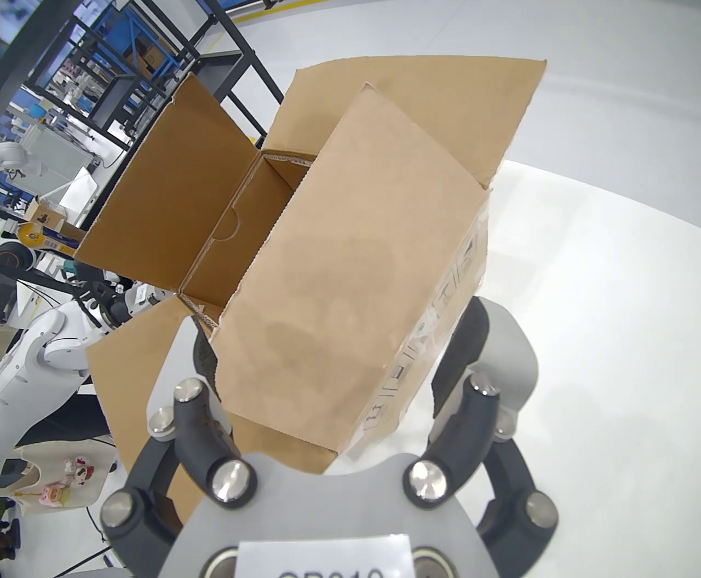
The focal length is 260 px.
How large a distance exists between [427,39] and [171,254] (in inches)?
76.22

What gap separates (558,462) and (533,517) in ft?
0.903

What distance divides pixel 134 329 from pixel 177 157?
0.203m

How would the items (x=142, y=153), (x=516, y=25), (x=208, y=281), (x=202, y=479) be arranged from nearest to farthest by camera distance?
(x=202, y=479)
(x=142, y=153)
(x=208, y=281)
(x=516, y=25)

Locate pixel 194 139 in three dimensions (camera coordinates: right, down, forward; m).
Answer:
(-0.164, -0.178, 0.295)

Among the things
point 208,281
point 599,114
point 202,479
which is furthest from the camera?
point 599,114

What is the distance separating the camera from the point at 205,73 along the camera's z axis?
803 mm

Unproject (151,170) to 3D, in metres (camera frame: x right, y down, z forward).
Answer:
(-0.203, -0.135, 0.280)

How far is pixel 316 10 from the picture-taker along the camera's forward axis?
2140mm

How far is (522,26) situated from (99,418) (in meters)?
2.495

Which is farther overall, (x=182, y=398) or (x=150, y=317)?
(x=150, y=317)

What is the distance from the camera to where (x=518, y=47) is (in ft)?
3.638

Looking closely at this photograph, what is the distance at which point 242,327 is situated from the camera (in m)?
0.184

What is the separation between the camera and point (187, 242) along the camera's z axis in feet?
1.124

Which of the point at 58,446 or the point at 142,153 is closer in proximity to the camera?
the point at 142,153

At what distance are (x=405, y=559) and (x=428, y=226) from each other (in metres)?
0.168

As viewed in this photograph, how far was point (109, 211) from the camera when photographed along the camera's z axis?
272 millimetres

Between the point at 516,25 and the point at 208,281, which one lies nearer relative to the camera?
the point at 208,281

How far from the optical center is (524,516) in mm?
61

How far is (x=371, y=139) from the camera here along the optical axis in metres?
0.167

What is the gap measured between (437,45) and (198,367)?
1997mm

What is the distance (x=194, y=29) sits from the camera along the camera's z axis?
10.179 feet

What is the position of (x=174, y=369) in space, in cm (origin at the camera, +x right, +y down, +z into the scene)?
(-5.3, 2.5, 8.7)
